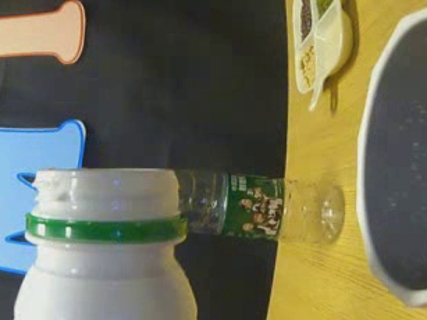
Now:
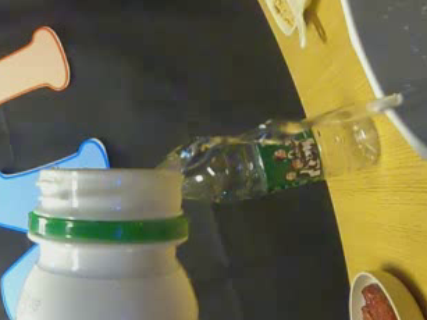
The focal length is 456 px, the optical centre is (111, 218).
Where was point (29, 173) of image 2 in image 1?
[9, 133]
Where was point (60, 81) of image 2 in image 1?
[69, 55]
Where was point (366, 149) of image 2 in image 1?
[327, 227]
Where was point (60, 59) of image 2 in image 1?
[78, 35]
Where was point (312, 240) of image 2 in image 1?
[239, 281]
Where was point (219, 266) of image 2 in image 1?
hidden
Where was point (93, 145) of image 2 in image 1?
[76, 126]
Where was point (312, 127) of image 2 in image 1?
[286, 188]
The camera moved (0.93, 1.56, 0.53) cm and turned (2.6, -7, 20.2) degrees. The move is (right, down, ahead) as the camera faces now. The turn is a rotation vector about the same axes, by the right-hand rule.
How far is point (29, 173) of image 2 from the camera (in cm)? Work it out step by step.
Match in image 1: (9, 133)
Lens distortion: too large to triangulate
Estimated depth: about 90.2 cm
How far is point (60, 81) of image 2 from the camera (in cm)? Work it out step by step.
Match in image 1: (69, 55)
Lens distortion: too large to triangulate
Estimated depth: about 88.0 cm
